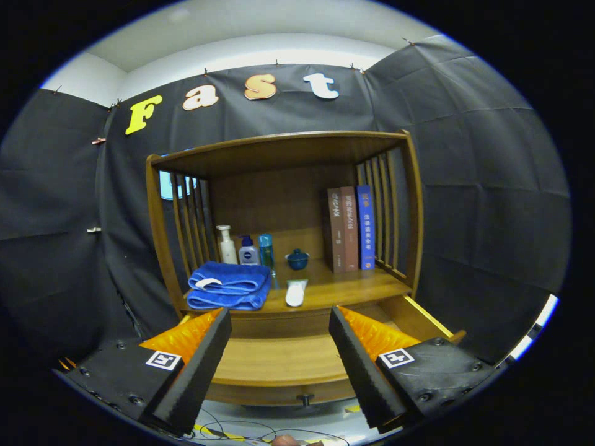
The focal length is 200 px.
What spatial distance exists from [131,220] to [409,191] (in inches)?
51.40

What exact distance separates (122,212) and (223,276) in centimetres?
100.9

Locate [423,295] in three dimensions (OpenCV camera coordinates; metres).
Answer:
(0.691, 0.433, 0.880)

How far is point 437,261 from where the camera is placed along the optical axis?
80.4 cm

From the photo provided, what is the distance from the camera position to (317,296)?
1.404 feet

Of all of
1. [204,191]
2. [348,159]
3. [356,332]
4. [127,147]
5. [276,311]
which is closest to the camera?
[356,332]

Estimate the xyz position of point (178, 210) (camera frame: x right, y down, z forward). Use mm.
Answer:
(-288, -37, 435)

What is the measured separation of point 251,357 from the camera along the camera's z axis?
0.338 meters

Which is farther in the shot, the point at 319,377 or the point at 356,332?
the point at 319,377

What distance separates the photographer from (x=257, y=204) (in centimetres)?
68.5

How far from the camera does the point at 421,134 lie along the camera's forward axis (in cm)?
80.2

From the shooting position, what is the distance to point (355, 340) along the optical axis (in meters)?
0.089

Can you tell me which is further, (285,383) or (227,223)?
(227,223)

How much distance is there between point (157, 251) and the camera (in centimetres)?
33.7

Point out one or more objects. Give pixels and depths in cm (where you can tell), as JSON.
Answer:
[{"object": "small blue-and-white bottle", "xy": [249, 251], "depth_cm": 59.1}, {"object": "small dark knob", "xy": [305, 399]}, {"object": "folded blue towel", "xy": [228, 285], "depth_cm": 40.2}, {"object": "small dark blue lidded pot", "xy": [297, 259], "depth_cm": 59.2}, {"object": "wooden cabinet", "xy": [412, 204], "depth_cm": 37.1}]

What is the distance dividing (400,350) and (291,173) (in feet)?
2.212

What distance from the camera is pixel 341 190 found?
1.747 feet

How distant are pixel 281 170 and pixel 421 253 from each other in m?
0.521
